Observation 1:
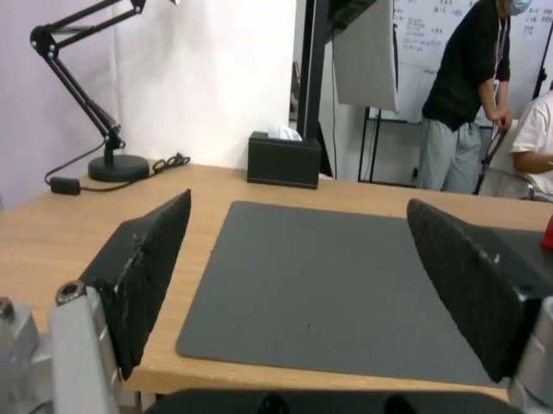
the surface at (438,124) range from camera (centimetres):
202
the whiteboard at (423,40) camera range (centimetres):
261
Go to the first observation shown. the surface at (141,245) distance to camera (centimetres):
9
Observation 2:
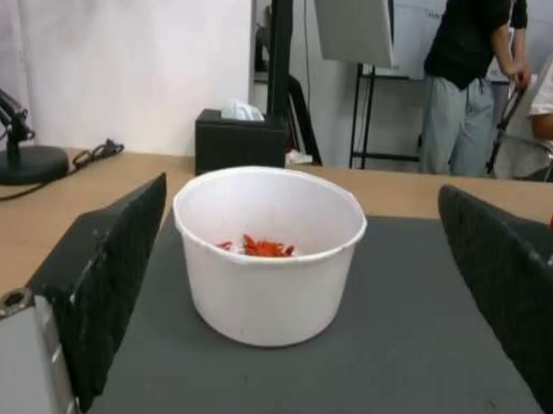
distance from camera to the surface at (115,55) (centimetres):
82
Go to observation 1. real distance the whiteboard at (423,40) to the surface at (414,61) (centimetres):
15
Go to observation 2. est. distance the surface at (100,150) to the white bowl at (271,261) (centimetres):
68
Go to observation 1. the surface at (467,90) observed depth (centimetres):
195
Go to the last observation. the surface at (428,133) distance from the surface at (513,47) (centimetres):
65
